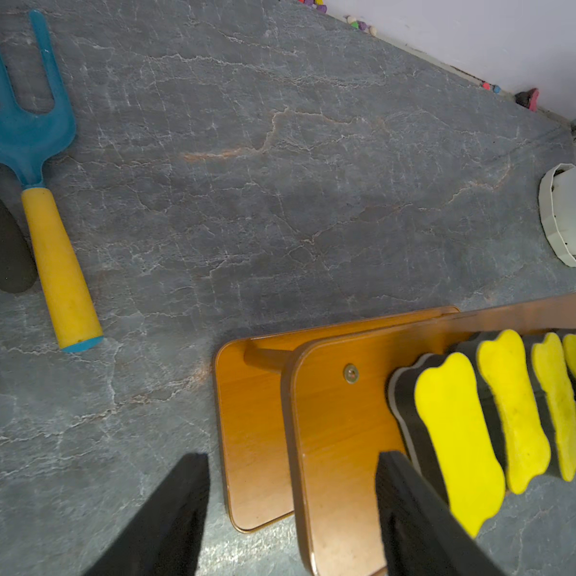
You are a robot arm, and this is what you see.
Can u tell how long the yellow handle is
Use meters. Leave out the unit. 0.102
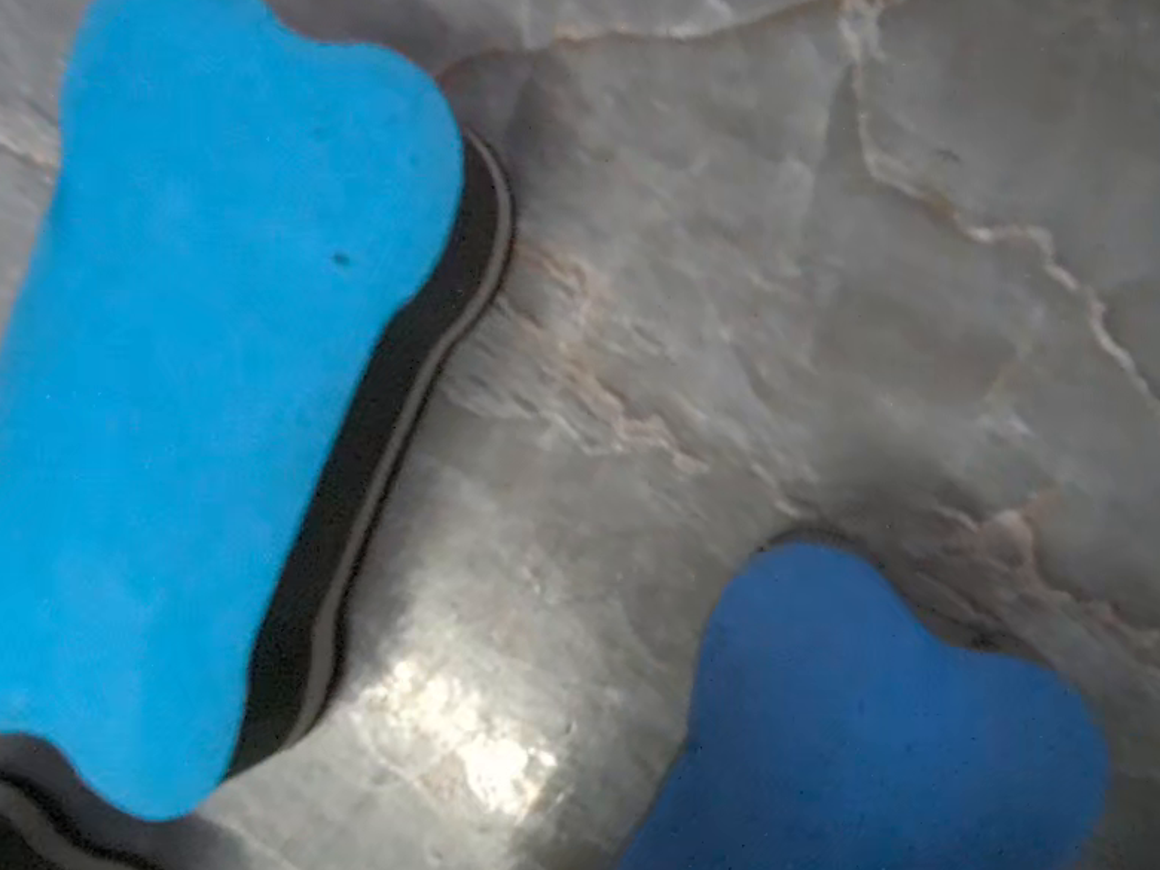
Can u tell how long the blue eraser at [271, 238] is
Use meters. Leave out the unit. 0.067
